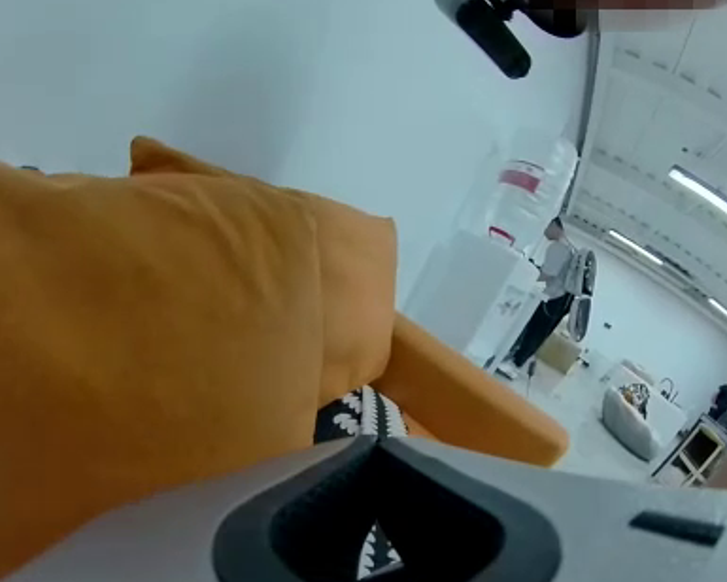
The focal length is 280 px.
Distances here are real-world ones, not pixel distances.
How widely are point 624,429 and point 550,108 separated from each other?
242.0 cm

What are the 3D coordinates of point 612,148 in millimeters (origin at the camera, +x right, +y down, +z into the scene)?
(3018, -1792, 2579)

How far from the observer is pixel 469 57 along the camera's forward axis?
0.669 m

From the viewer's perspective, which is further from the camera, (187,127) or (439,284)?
(439,284)

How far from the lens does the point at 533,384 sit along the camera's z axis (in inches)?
74.49

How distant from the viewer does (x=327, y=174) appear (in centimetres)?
55.5

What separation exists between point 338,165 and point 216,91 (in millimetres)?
288

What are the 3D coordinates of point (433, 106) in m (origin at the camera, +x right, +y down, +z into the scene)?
(0.181, -0.494, 0.674)

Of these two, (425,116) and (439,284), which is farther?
(439,284)

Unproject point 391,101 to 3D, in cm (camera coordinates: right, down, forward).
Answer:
(5.9, -42.5, 56.9)

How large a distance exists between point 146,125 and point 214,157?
0.107 metres

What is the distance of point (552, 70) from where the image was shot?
111.4 centimetres

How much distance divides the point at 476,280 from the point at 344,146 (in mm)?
507

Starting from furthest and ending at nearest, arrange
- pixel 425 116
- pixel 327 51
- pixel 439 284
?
pixel 439 284, pixel 425 116, pixel 327 51

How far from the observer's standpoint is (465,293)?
80.3 centimetres

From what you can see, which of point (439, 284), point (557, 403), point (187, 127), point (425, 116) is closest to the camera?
point (187, 127)

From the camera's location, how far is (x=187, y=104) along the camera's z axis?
0.982 ft

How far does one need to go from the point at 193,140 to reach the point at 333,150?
273mm

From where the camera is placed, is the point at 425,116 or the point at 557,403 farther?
the point at 557,403

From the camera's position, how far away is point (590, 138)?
2475 mm

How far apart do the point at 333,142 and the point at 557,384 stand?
2530mm

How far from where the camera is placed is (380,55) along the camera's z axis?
0.478 metres

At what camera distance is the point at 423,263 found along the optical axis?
2.960 feet
